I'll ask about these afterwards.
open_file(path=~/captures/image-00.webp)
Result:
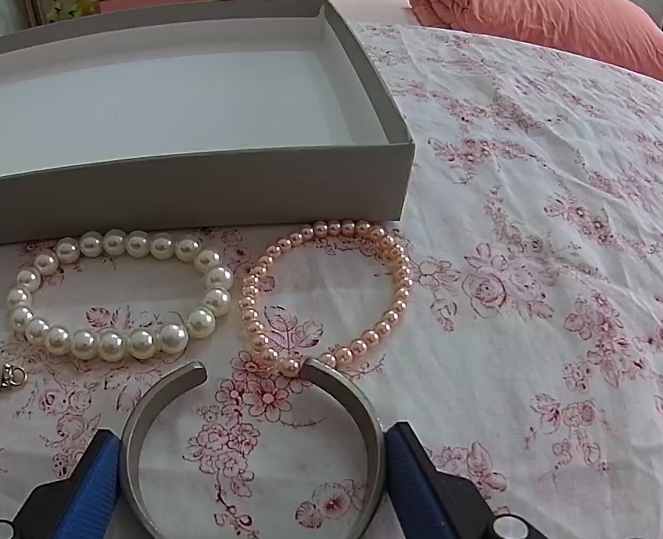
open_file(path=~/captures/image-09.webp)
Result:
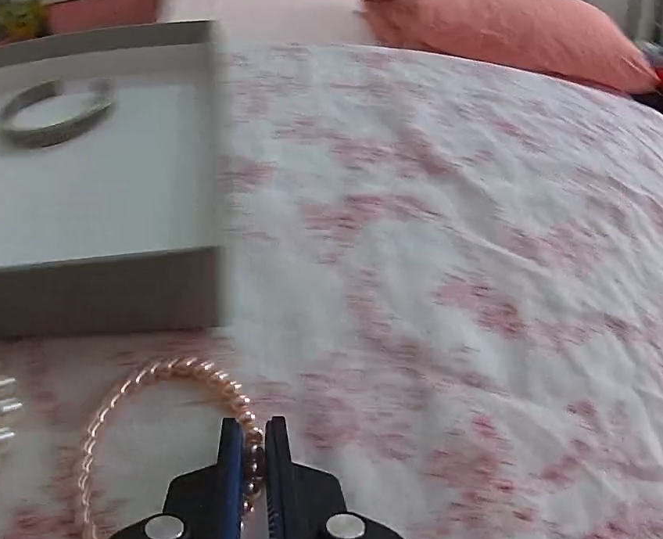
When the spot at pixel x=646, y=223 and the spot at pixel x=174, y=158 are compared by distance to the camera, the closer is the spot at pixel x=174, y=158.
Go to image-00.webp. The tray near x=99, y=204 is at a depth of 0.157 metres.
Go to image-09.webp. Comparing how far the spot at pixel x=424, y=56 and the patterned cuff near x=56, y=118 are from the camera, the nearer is the patterned cuff near x=56, y=118.
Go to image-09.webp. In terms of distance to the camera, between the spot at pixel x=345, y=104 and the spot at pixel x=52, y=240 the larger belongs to the spot at pixel x=345, y=104.
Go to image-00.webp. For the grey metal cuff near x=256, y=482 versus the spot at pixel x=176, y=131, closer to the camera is the grey metal cuff near x=256, y=482.
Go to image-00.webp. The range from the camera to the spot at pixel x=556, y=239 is 0.191 metres.
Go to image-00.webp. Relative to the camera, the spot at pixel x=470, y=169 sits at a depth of 0.221 metres.
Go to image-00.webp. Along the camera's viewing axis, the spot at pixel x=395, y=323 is 0.154 metres out.
